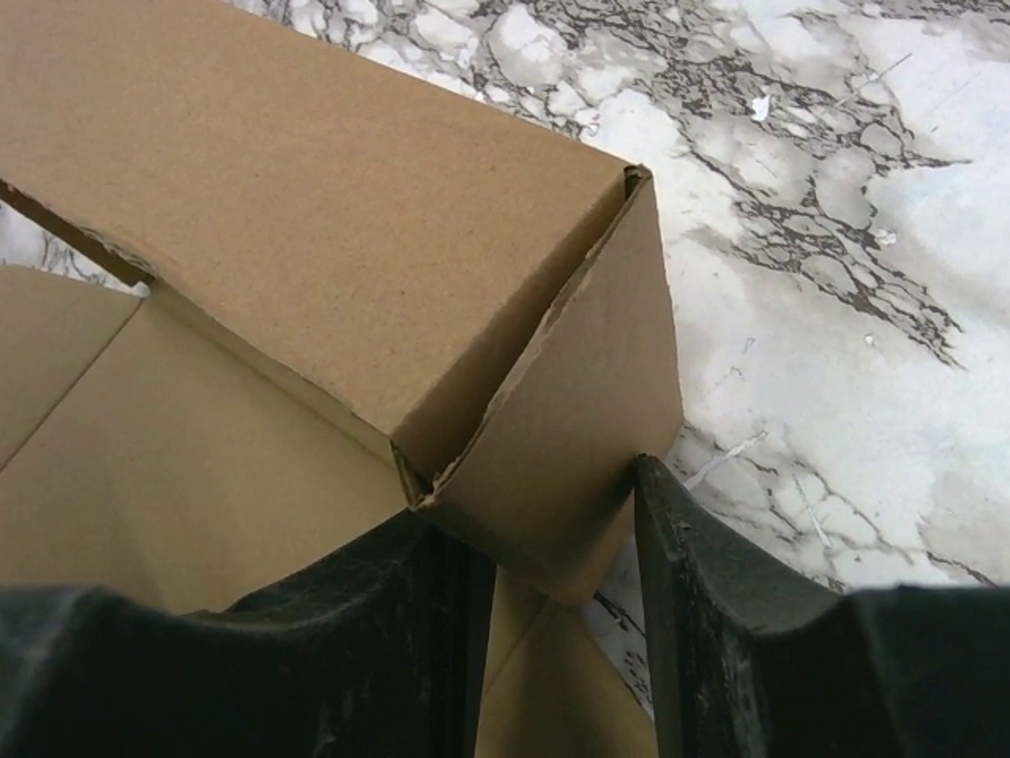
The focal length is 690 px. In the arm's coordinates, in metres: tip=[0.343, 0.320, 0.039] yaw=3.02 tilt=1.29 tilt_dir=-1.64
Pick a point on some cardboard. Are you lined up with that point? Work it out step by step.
Cardboard: at (370, 225)
Where the gripper would land, going straight down: (565, 470)
Offset right in the image ≈ -0.010 m
Offset up in the image ≈ 0.013 m
Image right, in the arm's axes = (cos(yaw), sin(yaw)) = (cos(3.02), sin(3.02)) = (-0.993, 0.121)
Image up, in the arm's axes = (-sin(yaw), cos(yaw)) = (-0.121, -0.993)
Move = offset right × image right + offset up × image up = -0.010 × (-0.993, 0.121) + 0.013 × (-0.121, -0.993) = (0.008, -0.014) m
New position = tip + move = (0.343, 0.320) + (0.008, -0.014) = (0.351, 0.306) m
Length of the move = √(0.008² + (-0.014)²) = 0.016 m
Lined up (within 0.02 m)? 0.016 < 0.02, so yes
